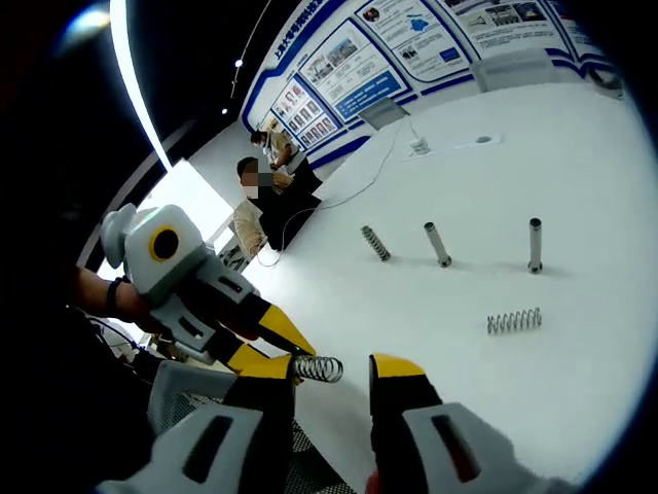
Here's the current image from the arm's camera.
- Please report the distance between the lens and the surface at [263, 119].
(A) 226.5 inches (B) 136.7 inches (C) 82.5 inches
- (B)
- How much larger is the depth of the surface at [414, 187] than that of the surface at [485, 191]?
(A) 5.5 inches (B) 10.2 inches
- (A)
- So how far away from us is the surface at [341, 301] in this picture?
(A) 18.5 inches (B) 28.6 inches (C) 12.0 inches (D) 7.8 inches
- (C)
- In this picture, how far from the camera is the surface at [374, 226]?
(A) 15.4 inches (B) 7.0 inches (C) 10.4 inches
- (A)
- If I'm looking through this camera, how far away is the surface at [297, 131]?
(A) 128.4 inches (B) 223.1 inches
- (A)
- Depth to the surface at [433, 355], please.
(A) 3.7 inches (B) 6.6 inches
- (B)
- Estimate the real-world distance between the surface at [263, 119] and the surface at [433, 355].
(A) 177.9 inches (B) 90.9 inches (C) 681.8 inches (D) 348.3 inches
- (A)
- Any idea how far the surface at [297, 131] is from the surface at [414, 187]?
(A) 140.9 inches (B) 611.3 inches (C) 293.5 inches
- (A)
